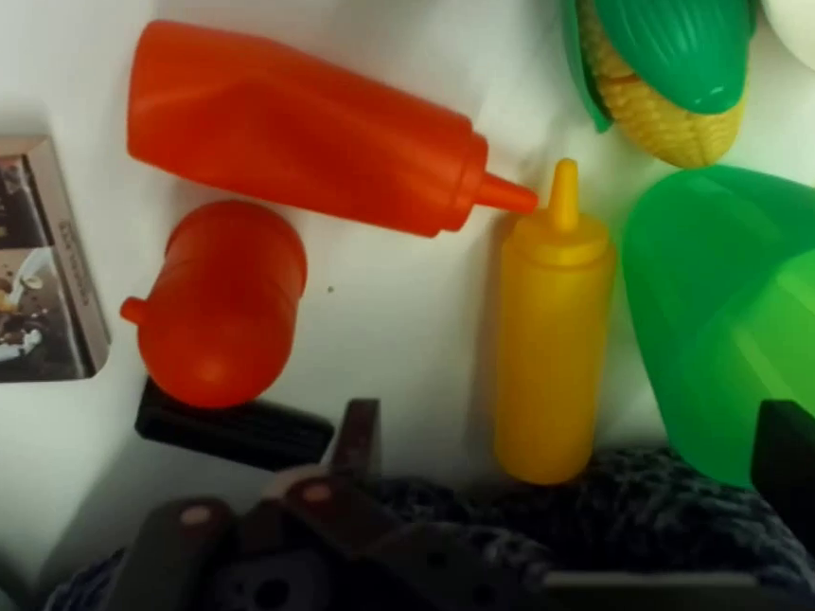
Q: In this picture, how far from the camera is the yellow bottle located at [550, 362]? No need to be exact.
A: 23 cm
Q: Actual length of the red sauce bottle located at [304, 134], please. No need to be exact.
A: 10 cm
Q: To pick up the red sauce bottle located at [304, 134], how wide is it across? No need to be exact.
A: 4 cm
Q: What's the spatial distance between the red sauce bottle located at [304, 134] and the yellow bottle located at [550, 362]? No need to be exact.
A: 11 cm
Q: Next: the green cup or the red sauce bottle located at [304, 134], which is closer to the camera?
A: The red sauce bottle
